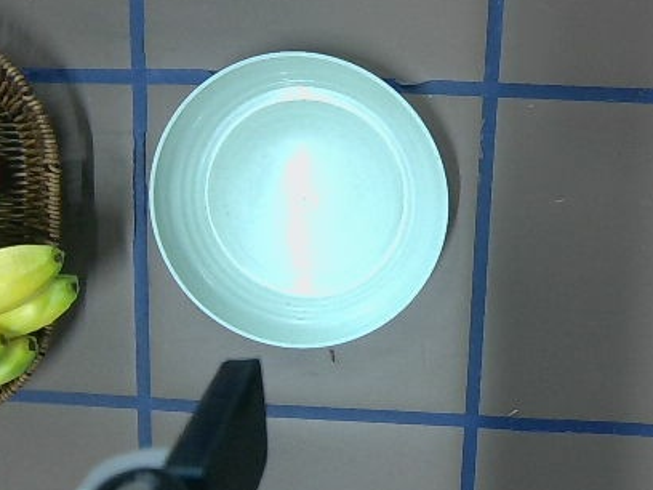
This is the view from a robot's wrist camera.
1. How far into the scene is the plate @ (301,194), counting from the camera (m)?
Roughly 0.512 meters.
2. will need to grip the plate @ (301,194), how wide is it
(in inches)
I'd put it at 7.8 inches.
